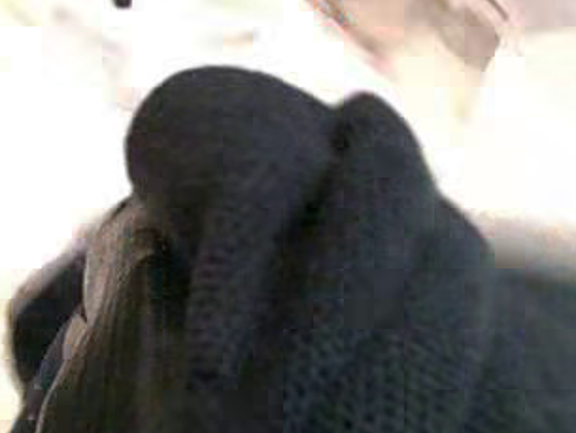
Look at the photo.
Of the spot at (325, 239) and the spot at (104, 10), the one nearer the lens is the spot at (325, 239).
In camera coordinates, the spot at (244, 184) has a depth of 2.6 inches.
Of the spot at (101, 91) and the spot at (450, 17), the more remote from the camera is the spot at (450, 17).
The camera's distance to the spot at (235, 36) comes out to 39.1 inches.
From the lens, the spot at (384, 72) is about 41.6 inches away.
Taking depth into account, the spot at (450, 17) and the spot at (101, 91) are 22.0 inches apart.
